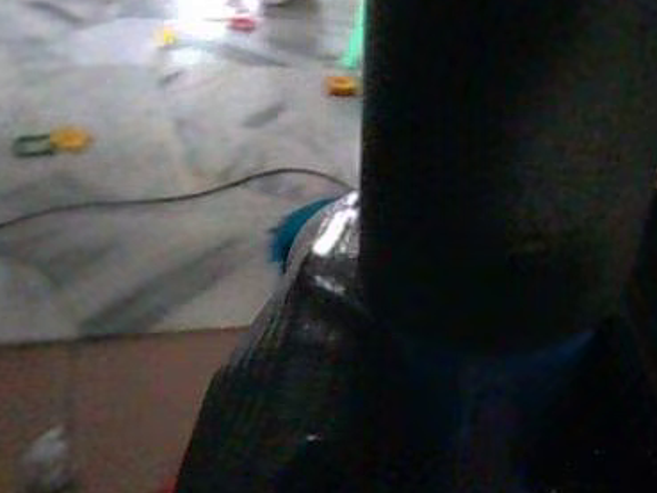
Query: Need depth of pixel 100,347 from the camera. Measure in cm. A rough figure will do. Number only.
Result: 110
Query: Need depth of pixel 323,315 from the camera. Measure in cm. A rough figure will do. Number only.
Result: 7
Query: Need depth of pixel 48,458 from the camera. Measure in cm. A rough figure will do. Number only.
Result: 94
